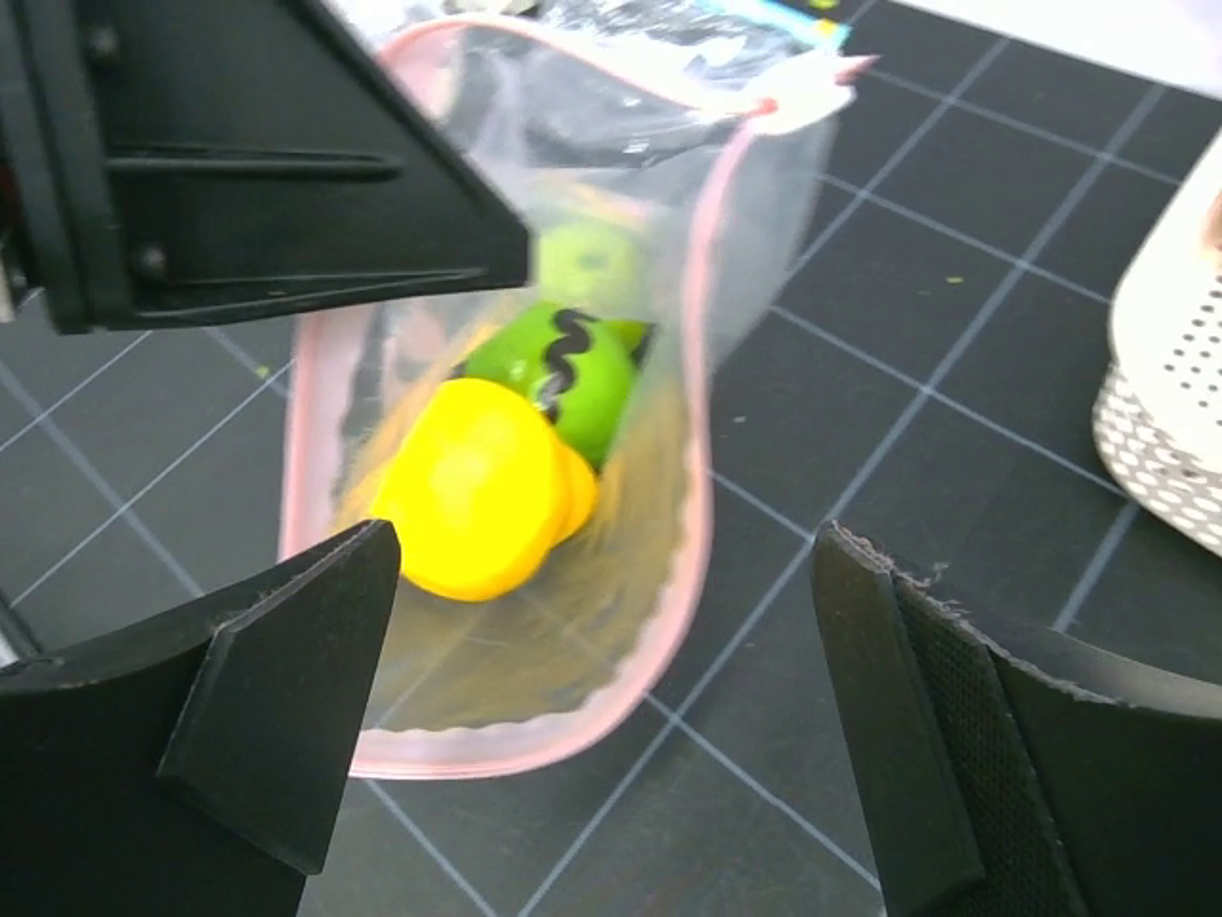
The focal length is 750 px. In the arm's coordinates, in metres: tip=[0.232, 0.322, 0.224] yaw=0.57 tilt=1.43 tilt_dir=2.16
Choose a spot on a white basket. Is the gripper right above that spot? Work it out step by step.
White basket: pixel (1159, 400)
Going straight down, the gripper lands at: (673, 748)
Offset right in the picture ≈ 0.197 m
Offset up in the picture ≈ 0.105 m
Picture right, in the arm's axes = (cos(yaw), sin(yaw)) = (cos(0.57), sin(0.57)) = (0.842, 0.540)
Picture up, in the arm's axes = (-sin(yaw), cos(yaw)) = (-0.540, 0.842)
Move = offset right · picture right + offset up · picture up = 0.197 · (0.842, 0.540) + 0.105 · (-0.540, 0.842) = (0.109, 0.195) m
New position = tip + move = (0.232, 0.322) + (0.109, 0.195) = (0.341, 0.517) m
Length of the move = √(0.109² + 0.195²) = 0.223 m
Lined up (within 0.02 m)? 0.223 ≥ 0.02, so no
